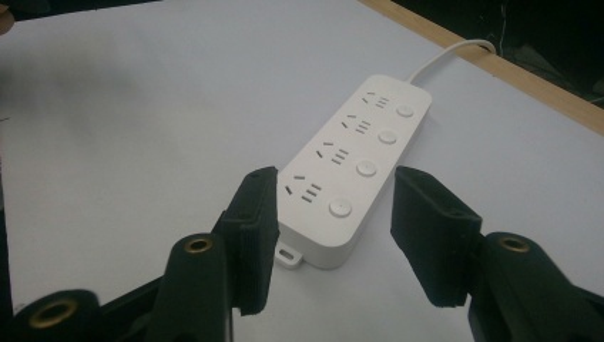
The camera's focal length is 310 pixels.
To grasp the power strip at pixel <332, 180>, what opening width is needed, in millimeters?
approximately 66 mm
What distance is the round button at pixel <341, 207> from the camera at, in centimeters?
approximately 20.4 cm
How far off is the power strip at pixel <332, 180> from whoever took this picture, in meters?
approximately 0.221 m
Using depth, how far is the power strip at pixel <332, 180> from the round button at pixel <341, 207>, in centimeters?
approximately 2.5 cm
